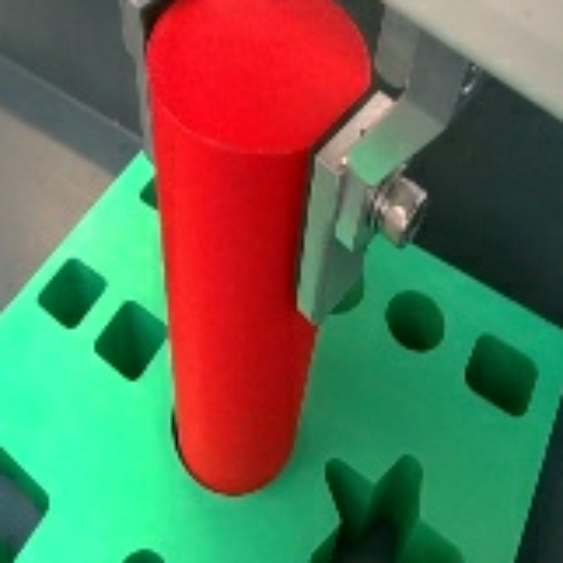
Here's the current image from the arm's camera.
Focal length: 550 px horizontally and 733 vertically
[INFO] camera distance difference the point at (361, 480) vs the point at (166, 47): 3.8 inches.
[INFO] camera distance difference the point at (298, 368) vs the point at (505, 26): 3.9 inches.
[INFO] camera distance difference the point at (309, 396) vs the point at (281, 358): 3.0 inches.
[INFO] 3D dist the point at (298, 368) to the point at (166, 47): 3.3 inches.
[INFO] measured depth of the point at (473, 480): 8.8 inches.
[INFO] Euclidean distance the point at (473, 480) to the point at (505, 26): 7.0 inches.
